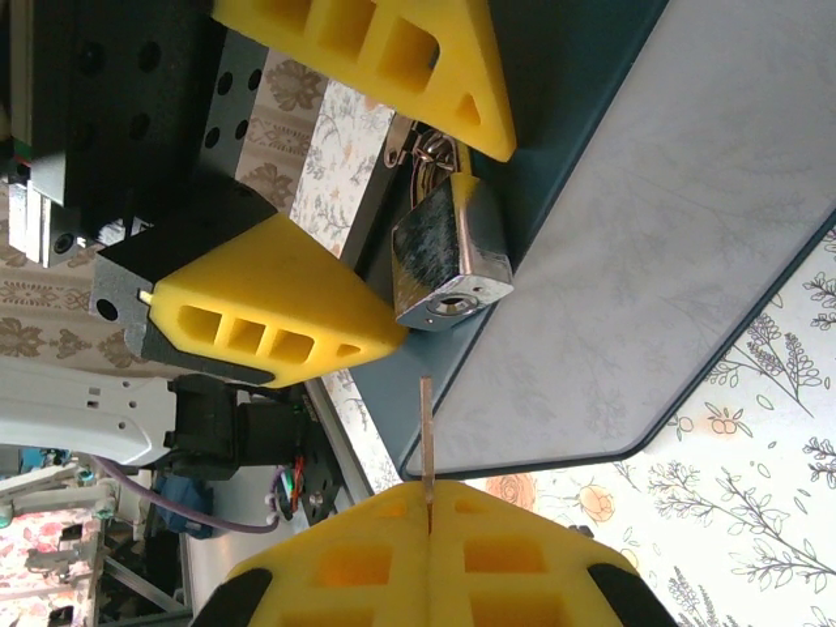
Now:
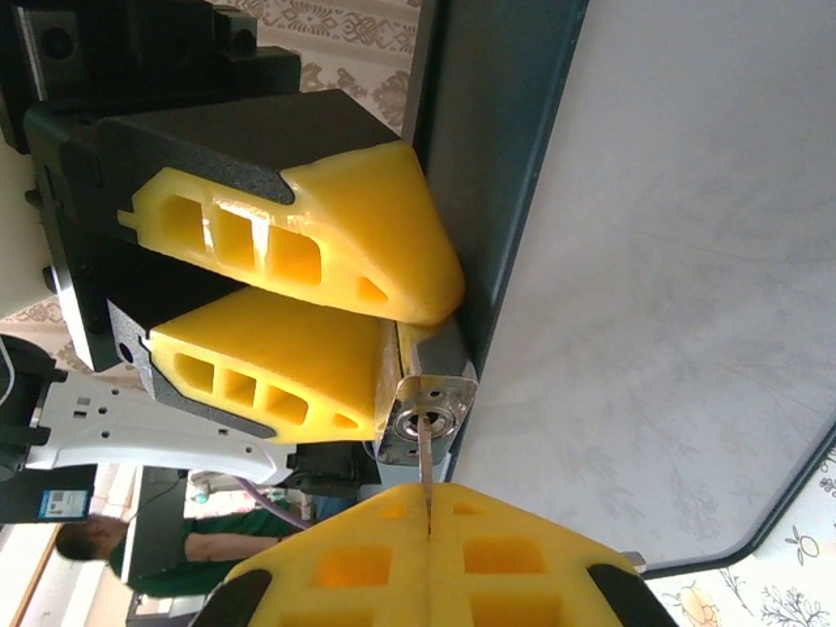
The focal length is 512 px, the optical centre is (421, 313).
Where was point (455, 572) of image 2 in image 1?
on the gripper
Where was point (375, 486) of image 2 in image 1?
[258, 468]
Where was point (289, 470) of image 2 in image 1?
[165, 449]
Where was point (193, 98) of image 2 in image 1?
out of view
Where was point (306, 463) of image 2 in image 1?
[186, 441]
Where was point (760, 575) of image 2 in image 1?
[648, 458]
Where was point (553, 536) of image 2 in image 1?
on the gripper
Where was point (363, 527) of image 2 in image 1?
on the gripper
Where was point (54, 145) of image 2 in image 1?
out of view
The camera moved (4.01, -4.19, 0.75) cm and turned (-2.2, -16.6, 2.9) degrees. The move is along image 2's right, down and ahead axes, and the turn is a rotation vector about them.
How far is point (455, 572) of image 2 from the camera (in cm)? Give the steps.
Match in image 1: it moves with the camera, so can't triangulate
Depth ≈ 6.2 cm
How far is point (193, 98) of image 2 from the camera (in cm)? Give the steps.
Match in image 1: out of view, so can't triangulate
Depth ≈ 12.0 cm
